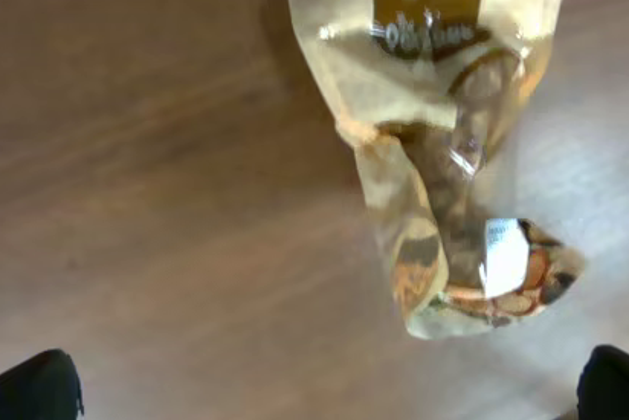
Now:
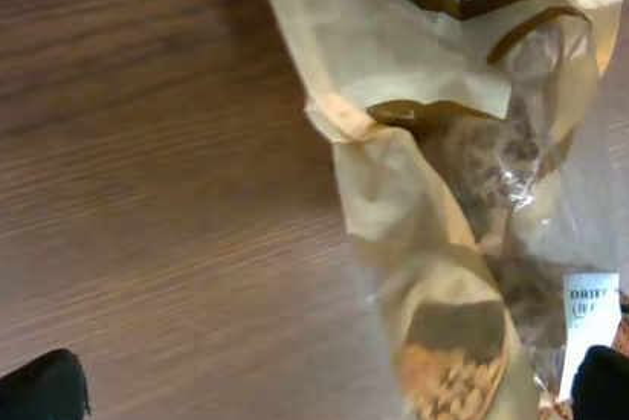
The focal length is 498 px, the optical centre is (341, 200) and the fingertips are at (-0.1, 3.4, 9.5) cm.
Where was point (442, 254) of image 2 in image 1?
[415, 212]
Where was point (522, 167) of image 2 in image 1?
[468, 158]
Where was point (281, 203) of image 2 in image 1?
[324, 188]
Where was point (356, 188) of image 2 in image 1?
[370, 176]
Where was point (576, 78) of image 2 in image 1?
[512, 95]
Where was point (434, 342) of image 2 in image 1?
[407, 260]
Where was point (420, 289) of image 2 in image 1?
[404, 233]
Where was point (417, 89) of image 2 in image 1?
[400, 114]
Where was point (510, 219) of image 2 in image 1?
[469, 191]
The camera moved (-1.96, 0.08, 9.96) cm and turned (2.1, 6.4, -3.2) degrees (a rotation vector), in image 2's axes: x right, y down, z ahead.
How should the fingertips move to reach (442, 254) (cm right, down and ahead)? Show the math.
In image 1: (415, 212)
Lens distortion: small
Corrected for the turn = (415, 212) rotated by (-2.1, -6.4, 3.2) degrees = (358, 233)
Parallax in x = 358 - 442 = -84 px
Pixels from centre = 358 - 341 = 17 px
Depth = (focal length * move right - pixels from centre * move ahead) / parallax = (498 * (-1.96) - 17 * 9.96) / (-84) = (-976.08 - 169.32) / (-84) = -1145.4 / (-84) = 13.6 cm
Right of the camera = (x - centre x) * depth / focal length = (442 - 341) * 13.6 / 498 = 2.8 cm
Down from the camera = (y - centre y) * depth / focal length = (254 - 200) * 13.6 / 498 = 1.5 cm
From the fingertips = (right, down, depth) - fingertips = (2.8, 1.5, 13.6) - (-0.1, 3.4, 9.5) = (2.9, -1.9, 4.1) cm
Between the fingers? no
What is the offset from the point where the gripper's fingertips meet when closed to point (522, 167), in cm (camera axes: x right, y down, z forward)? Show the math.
In image 1: (468, 158)
Lens distortion: small
Corrected for the turn = (468, 158) rotated by (-2.1, -6.4, 3.2) degrees = (412, 183)
Parallax in x = 412 - 522 = -110 px
Pixels from centre = 412 - 341 = 71 px
Depth = (focal length * move right - pixels from centre * move ahead) / parallax = (498 * (-1.96) - 71 * 9.96) / (-110) = (-976.08 - 707.16) / (-110) = -1683.24 / (-110) = 15.3 cm
Right of the camera = (x - centre x) * depth / focal length = (522 - 341) * 15.3 / 498 = 5.6 cm
Down from the camera = (y - centre y) * depth / focal length = (167 - 200) * 15.3 / 498 = -1.0 cm
From the fingertips = (right, down, depth) - fingertips = (5.6, -1.0, 15.3) - (-0.1, 3.4, 9.5) = (5.7, -4.4, 5.8) cm
Between the fingers? no
